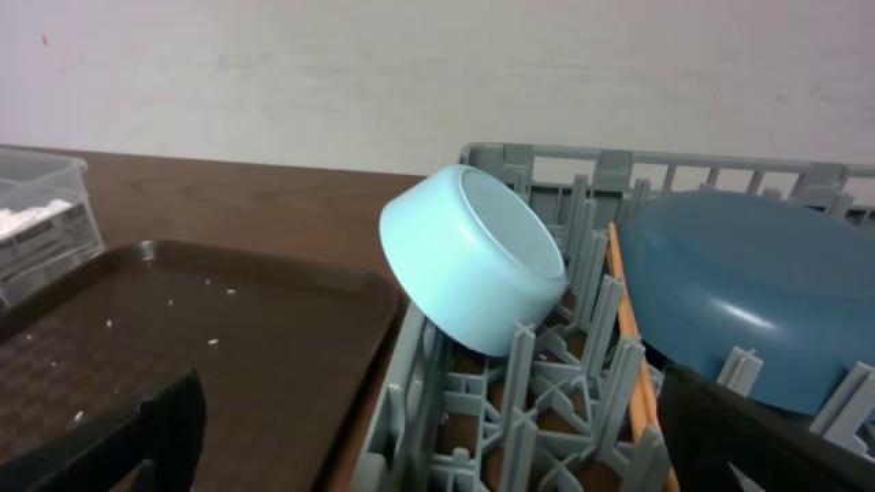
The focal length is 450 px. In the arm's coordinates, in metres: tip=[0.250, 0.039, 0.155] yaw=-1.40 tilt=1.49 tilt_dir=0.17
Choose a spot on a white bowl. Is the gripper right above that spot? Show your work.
White bowl: pixel (469, 246)
Spot straight below the gripper: below the image
Gap right in the image ≈ 0.016 m
Gap up in the image ≈ 0.125 m
Image right, in the arm's axes = (cos(yaw), sin(yaw)) = (cos(-1.40), sin(-1.40)) = (0.170, -0.985)
Image up, in the arm's axes = (-sin(yaw), cos(yaw)) = (0.985, 0.170)
Move = gap right × image right + gap up × image up = 0.016 × (0.170, -0.985) + 0.125 × (0.985, 0.170) = (0.126, 0.005) m
Target = tip + move = (0.250, 0.039) + (0.126, 0.005) = (0.376, 0.044) m
Distance to move = √(0.126² + 0.005²) = 0.126 m
Lined up (within 0.02 m)? 0.126 ≥ 0.02, so no
